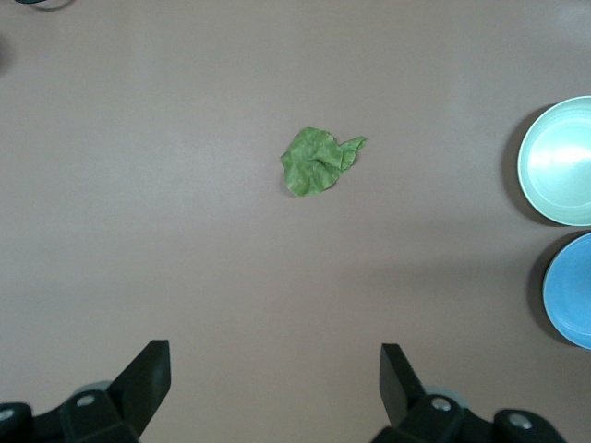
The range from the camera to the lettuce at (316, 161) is 57.7 centimeters.
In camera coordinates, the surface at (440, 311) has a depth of 59.5 centimeters.
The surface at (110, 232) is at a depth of 61.6 centimeters.
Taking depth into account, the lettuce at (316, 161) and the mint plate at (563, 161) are 39.0 centimeters apart.
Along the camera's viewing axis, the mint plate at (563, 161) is 55.9 centimeters out.
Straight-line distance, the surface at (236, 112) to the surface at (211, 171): 10.6 centimeters.
